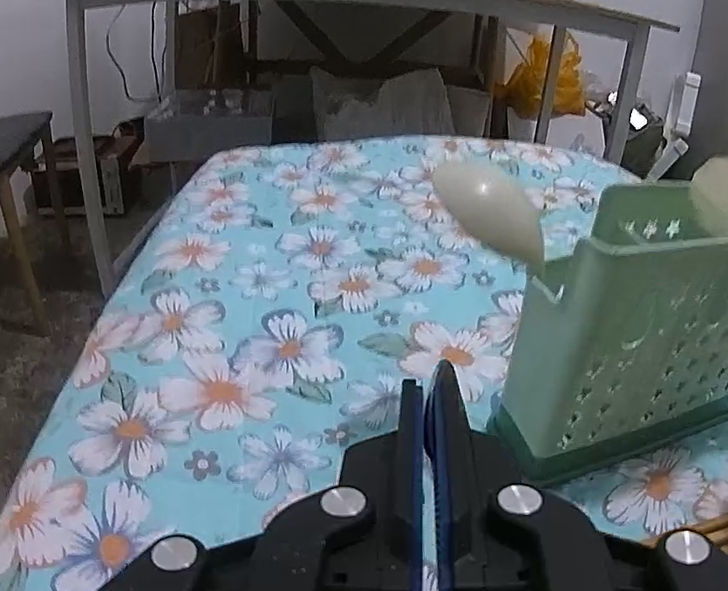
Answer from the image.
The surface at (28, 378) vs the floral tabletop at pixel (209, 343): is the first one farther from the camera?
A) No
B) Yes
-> B
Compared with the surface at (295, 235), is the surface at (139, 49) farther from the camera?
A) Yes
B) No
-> A
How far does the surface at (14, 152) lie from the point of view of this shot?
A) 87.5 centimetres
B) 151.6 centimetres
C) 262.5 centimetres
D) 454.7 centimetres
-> A
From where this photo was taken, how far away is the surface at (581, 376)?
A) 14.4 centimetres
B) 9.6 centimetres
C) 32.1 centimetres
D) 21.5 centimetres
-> D
